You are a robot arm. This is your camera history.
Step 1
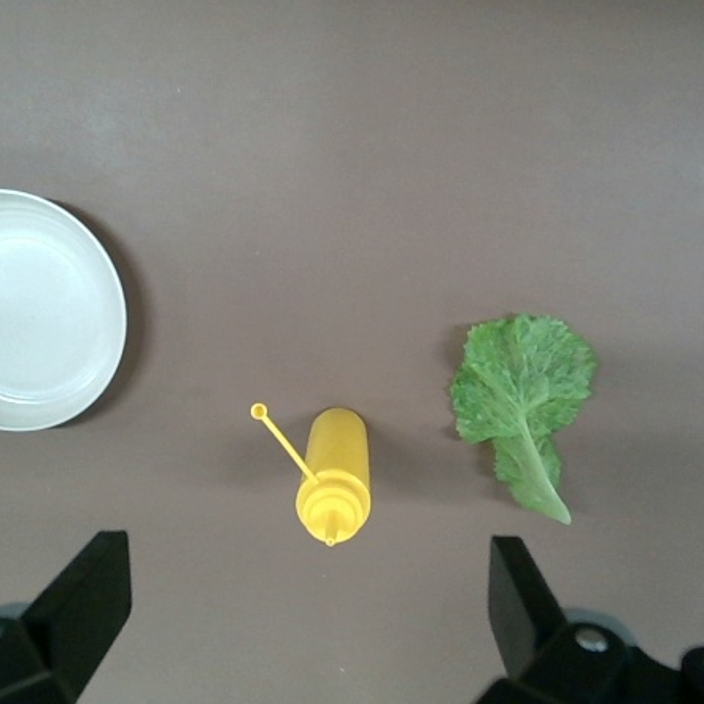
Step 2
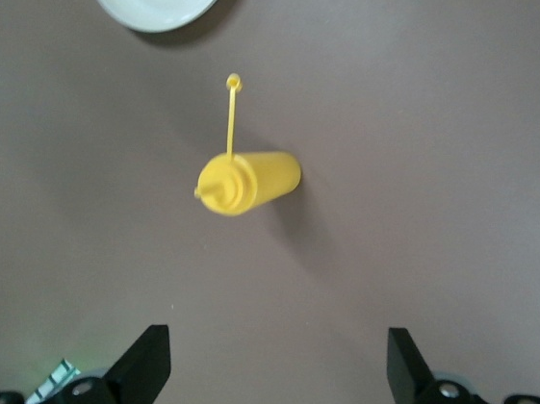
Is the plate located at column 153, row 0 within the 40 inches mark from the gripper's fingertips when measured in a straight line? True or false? True
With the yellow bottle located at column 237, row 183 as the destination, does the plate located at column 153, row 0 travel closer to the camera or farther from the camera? Closer
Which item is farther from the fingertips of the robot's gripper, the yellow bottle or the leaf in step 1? The leaf
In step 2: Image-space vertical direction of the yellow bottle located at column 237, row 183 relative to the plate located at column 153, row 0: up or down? Down
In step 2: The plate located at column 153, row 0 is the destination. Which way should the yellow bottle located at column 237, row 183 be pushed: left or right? Left
